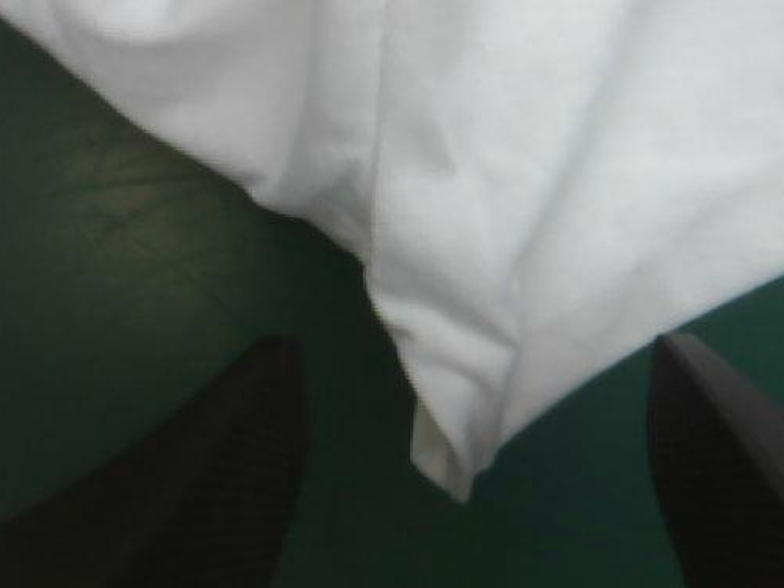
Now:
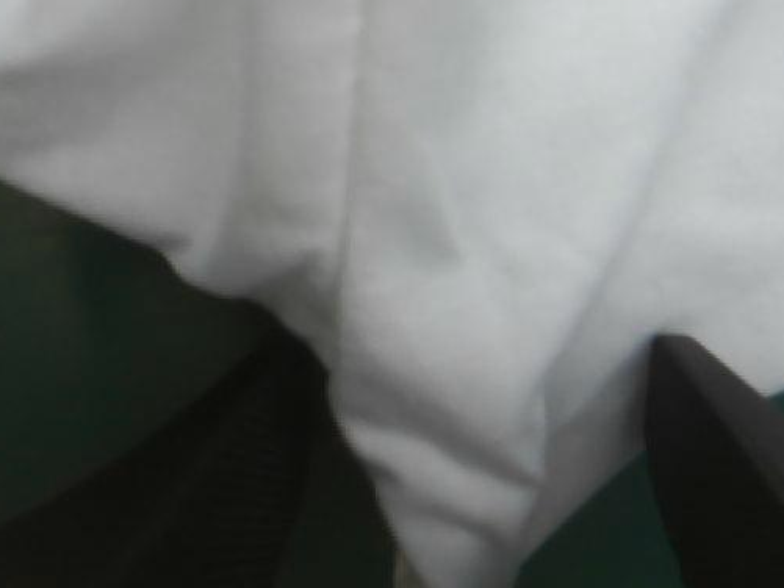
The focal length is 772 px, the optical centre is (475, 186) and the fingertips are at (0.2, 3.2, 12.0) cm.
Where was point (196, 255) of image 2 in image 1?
[270, 184]
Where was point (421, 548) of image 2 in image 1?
[431, 390]
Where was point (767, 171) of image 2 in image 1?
[688, 126]
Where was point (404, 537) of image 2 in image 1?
[419, 383]
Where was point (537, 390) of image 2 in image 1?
[513, 268]
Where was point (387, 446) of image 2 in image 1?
[406, 312]
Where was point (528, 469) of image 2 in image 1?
[508, 331]
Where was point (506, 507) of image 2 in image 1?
[492, 359]
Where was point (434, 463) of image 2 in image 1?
[440, 324]
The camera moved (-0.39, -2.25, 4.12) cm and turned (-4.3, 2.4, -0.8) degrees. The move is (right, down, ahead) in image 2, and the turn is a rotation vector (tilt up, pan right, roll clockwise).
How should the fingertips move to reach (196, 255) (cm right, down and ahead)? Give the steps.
In image 1: (270, 184)
Lens distortion: small
With the camera's turn undone = (270, 184) rotated by (4.3, -2.4, 0.8) degrees = (235, 122)
Disparity in y = 122 − 255 = -133 px
Pixels from centre = 122 − 186 = -64 px
Depth = (focal length × move down − pixels from centre × move ahead) ÷ disparity = (772 × (-2.25) − (-64) × 4.12) ÷ (-133) = (-1737 − (-263.68)) ÷ (-133) = -1473.32 ÷ (-133) = 11.1 cm
Right of the camera = (x − centre x) × depth ÷ focal length = (196 − 475) × 11.1 ÷ 772 = -4.0 cm
Down from the camera = (y − centre y) × depth ÷ focal length = (255 − 186) × 11.1 ÷ 772 = 1.0 cm
From the fingertips = (right, down, depth) − fingertips = (-4.0, 1.0, 11.1) − (0.2, 3.2, 12.0) = (-4.2, -2.2, -0.9) cm
Between the fingers? no
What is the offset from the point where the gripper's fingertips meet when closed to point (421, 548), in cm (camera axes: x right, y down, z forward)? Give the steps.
In image 1: (431, 390)
Lens distortion: small
With the camera's turn undone = (431, 390) rotated by (4.3, -2.4, 0.8) degrees = (397, 329)
Disparity in y = 329 − 548 = -219 px
Pixels from centre = 329 − 186 = 143 px
Depth = (focal length × move down − pixels from centre × move ahead) ÷ disparity = (772 × (-2.25) − 143 × 4.12) ÷ (-219) = (-1737 − 589.16) ÷ (-219) = -2326.16 ÷ (-219) = 10.6 cm
Right of the camera = (x − centre x) × depth ÷ focal length = (421 − 475) × 10.6 ÷ 772 = -0.7 cm
Down from the camera = (y − centre y) × depth ÷ focal length = (548 − 186) × 10.6 ÷ 772 = 5.0 cm
From the fingertips = (right, down, depth) − fingertips = (-0.7, 5.0, 10.6) − (0.2, 3.2, 12.0) = (-0.9, 1.8, -1.4) cm
Between the fingers? maybe
